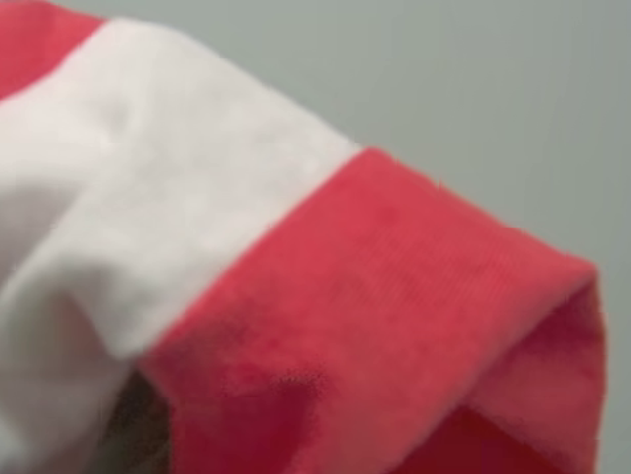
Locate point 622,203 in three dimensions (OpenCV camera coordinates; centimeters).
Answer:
(26.2, -2.8, 62.8)

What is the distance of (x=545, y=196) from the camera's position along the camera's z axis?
64.6cm

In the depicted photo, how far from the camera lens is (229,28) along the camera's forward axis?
674 mm

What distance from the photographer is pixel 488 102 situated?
24.90 inches

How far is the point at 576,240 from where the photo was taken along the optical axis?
0.651 metres

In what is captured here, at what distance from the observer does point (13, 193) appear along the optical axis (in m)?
0.074

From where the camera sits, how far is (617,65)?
595 millimetres

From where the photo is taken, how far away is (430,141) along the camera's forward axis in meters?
0.658

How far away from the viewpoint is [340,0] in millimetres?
636

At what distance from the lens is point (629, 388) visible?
67.9 centimetres

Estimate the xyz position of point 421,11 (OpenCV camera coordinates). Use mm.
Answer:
(91, -200, 620)

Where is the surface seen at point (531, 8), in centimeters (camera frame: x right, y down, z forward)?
(17.6, -18.9, 59.7)
